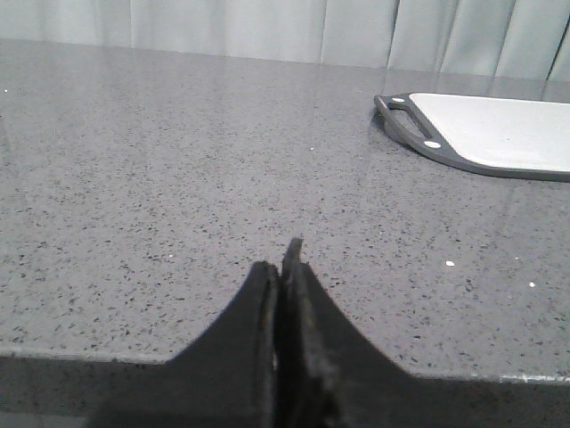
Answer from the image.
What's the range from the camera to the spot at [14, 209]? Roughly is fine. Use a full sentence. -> The camera sees the spot at [14, 209] at a depth of 0.27 meters.
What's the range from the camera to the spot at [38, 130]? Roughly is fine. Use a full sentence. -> The camera sees the spot at [38, 130] at a depth of 0.39 meters.
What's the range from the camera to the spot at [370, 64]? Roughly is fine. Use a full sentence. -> The camera sees the spot at [370, 64] at a depth of 0.75 meters.
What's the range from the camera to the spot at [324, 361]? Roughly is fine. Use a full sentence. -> The camera sees the spot at [324, 361] at a depth of 0.07 meters.
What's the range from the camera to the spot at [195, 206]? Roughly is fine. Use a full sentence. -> The camera sees the spot at [195, 206] at a depth of 0.29 meters.
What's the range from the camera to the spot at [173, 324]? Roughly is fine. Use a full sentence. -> The camera sees the spot at [173, 324] at a depth of 0.20 meters.
